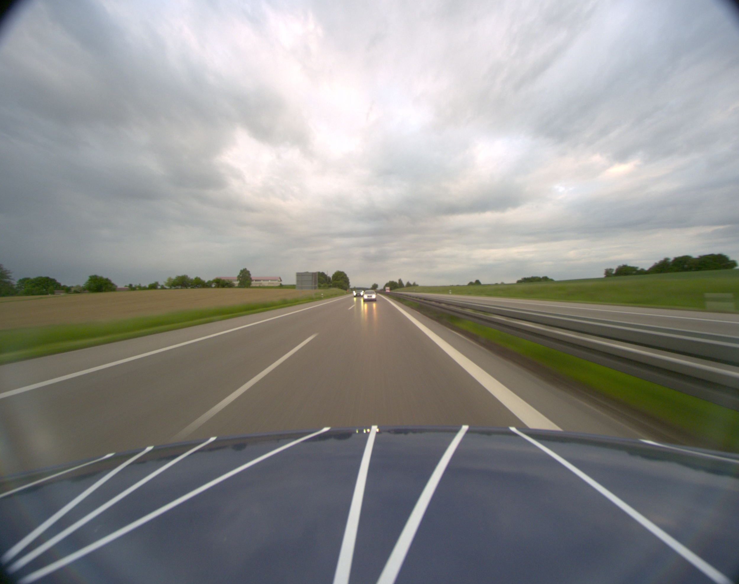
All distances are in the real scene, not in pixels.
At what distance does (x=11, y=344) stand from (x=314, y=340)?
9.15 metres

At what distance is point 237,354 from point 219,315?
46.3 ft

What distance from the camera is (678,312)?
15620 mm

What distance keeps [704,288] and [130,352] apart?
115 ft

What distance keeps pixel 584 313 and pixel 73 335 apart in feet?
82.7

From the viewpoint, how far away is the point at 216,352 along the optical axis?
25.1 feet

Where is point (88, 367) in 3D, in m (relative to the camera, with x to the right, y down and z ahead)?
(-6.79, 1.83, 6.64)

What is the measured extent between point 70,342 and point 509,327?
1705 centimetres

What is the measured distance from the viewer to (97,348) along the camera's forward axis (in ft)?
29.2

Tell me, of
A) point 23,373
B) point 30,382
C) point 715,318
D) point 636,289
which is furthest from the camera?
point 636,289

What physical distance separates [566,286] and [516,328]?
30535mm

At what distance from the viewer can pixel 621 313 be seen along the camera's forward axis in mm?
15870

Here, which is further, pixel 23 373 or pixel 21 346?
pixel 21 346

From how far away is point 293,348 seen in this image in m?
7.87

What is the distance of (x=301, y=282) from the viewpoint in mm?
50227

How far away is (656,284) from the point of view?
81.1ft

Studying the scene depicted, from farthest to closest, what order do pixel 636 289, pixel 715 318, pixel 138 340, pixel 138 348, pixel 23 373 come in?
1. pixel 636 289
2. pixel 715 318
3. pixel 138 340
4. pixel 138 348
5. pixel 23 373

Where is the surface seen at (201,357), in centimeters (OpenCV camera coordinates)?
(-440, 172, 714)

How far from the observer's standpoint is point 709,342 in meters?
8.15

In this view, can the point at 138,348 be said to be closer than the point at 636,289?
Yes

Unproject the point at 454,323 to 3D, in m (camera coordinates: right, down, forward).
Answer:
(3.65, 1.37, 11.43)

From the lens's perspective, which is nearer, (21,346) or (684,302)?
(21,346)

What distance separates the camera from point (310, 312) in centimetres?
1967
